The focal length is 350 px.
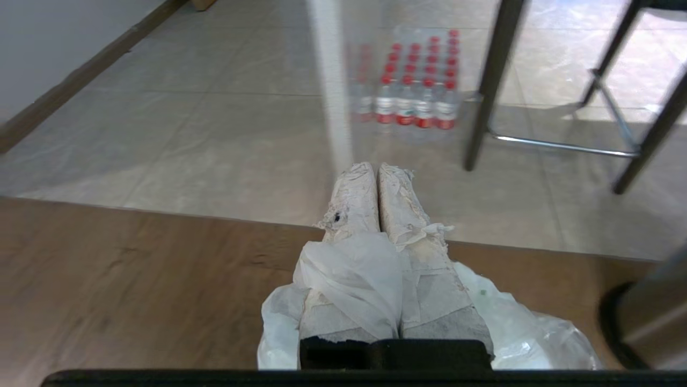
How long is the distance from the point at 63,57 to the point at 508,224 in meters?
1.826

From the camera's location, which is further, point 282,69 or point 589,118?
point 282,69

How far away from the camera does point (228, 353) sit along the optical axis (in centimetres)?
73.9

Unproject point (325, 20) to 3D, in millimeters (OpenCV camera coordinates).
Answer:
(-29, -268, 530)

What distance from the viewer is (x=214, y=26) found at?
1.889 metres

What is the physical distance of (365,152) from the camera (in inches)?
36.67

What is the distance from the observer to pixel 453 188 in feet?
3.274

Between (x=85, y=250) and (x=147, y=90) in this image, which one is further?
(x=147, y=90)

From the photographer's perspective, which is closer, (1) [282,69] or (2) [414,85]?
(2) [414,85]

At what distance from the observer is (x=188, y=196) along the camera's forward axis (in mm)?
1049

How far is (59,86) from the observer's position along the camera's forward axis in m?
1.444

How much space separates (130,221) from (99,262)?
0.448ft

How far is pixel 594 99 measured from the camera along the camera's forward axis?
1.229 metres

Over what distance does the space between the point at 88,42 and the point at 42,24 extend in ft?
0.654

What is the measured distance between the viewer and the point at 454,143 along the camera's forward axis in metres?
1.124

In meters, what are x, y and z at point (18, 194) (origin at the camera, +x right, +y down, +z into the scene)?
(-1.040, -0.003, 1.106)

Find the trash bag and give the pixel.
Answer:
[354, 274]

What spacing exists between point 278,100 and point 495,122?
80.2 centimetres
